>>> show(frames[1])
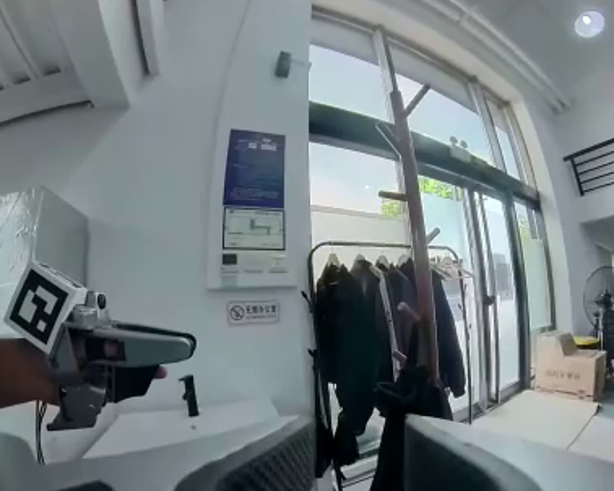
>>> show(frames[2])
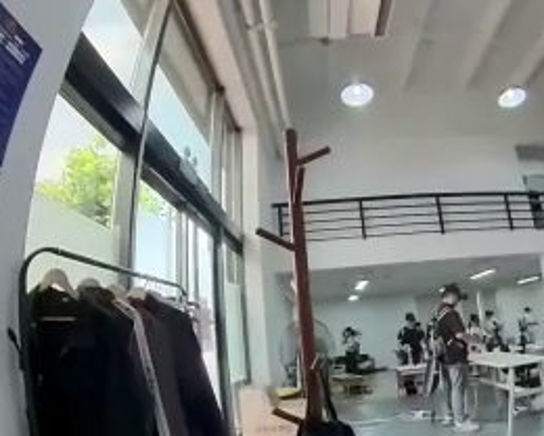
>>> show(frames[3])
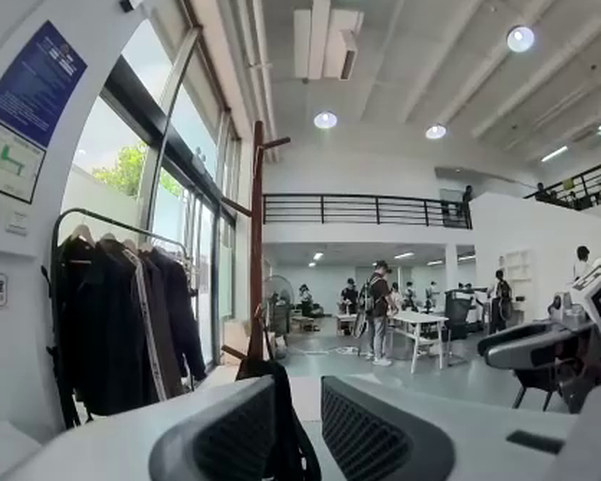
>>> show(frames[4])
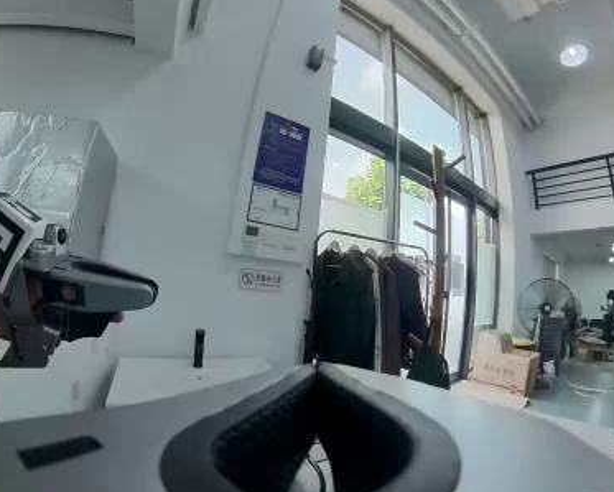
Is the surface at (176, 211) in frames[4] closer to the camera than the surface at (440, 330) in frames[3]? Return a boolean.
True
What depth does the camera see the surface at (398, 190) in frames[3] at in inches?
219.2
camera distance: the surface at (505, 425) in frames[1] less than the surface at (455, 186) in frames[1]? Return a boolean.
True
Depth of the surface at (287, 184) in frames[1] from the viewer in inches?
52.4
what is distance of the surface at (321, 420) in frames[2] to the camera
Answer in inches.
21.0
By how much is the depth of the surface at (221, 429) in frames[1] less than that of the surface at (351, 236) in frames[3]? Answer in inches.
181.6
